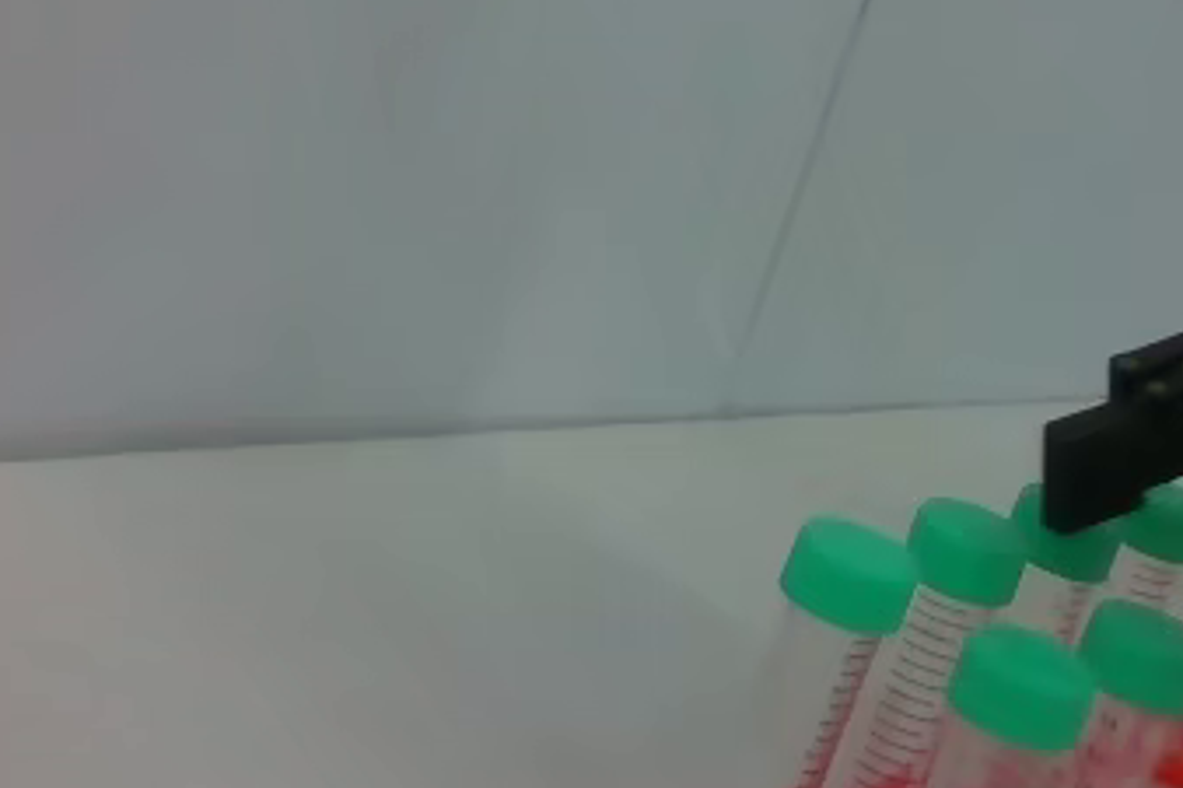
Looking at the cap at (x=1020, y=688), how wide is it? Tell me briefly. I'd say 20 mm.
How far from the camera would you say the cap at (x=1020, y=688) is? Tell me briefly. It's about 321 mm away.
